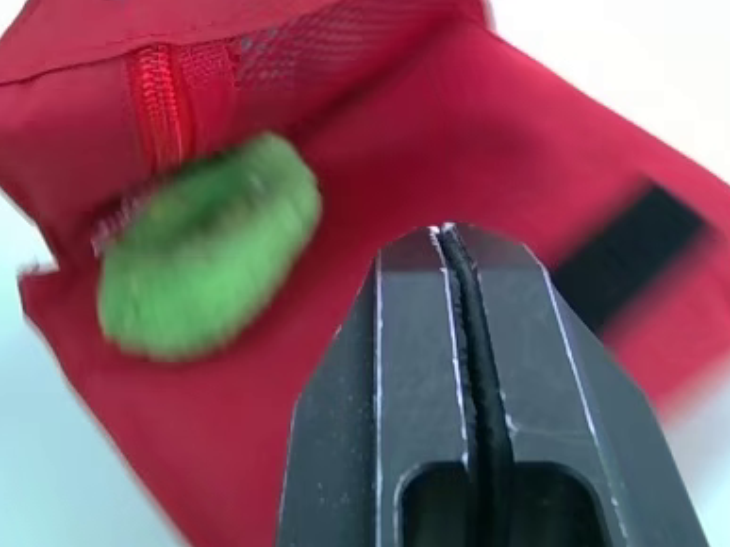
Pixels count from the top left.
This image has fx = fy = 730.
For a 0.022 m opening, is the zip near [159, 89] narrow enough?
Yes.
I'd like the distance from the camera to the zip near [159, 89].
0.156 m.
